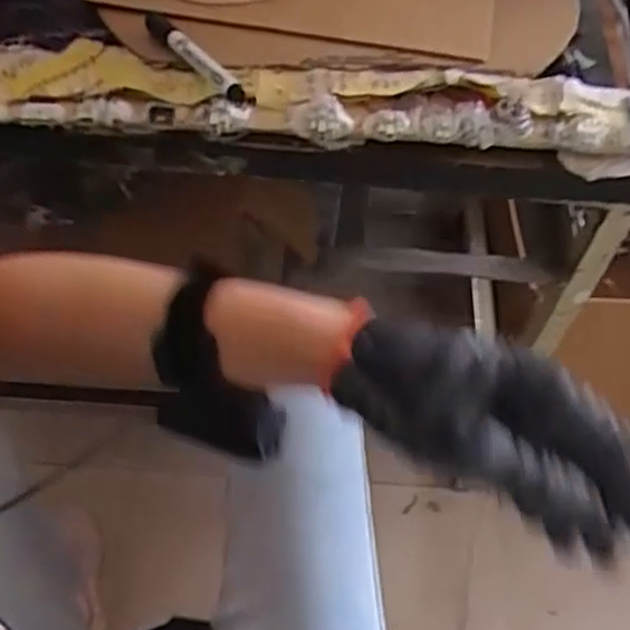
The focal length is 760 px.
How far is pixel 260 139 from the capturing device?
632 mm

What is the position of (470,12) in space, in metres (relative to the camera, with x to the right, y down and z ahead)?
(0.143, -0.278, 0.692)

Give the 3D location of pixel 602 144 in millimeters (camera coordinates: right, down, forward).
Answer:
(242, -143, 636)

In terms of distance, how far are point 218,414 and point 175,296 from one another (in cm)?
6.6

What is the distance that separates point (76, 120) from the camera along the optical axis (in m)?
0.61

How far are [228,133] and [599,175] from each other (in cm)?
32.1

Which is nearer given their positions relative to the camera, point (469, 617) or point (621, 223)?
point (621, 223)

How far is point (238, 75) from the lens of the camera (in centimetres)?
63.2

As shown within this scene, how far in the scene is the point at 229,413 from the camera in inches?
15.56

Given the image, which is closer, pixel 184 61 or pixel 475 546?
pixel 184 61

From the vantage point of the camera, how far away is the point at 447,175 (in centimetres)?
65.6

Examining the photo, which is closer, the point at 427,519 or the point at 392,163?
the point at 392,163

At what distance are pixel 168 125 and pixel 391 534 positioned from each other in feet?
2.81

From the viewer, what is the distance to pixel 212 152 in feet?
2.14

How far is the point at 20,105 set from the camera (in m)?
0.62

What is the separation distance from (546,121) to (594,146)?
0.149 ft

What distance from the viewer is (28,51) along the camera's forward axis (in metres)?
0.65

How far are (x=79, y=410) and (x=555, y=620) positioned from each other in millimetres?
788

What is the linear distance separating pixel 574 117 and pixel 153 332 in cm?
42.7

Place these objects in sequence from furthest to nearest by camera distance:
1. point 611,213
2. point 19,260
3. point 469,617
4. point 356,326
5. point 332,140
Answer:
1. point 469,617
2. point 611,213
3. point 332,140
4. point 19,260
5. point 356,326

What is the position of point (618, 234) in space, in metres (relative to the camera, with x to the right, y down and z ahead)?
(0.286, -0.076, 0.717)

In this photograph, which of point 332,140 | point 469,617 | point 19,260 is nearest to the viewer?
point 19,260

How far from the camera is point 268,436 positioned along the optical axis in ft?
1.31
